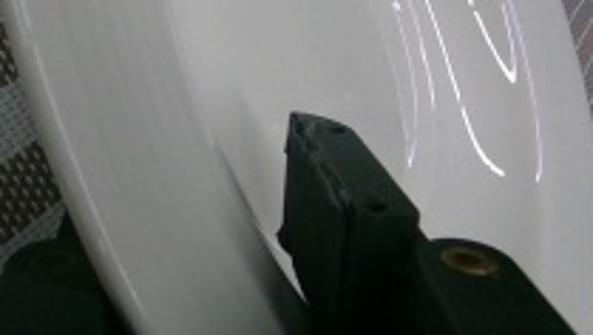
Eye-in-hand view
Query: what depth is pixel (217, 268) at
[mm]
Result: 75 millimetres
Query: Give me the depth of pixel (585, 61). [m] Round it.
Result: 0.32 metres
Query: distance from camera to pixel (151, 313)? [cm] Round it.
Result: 7 centimetres
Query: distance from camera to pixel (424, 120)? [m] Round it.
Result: 0.20 metres
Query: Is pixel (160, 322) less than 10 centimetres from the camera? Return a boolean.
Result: True
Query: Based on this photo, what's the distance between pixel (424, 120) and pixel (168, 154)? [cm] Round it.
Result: 13 centimetres
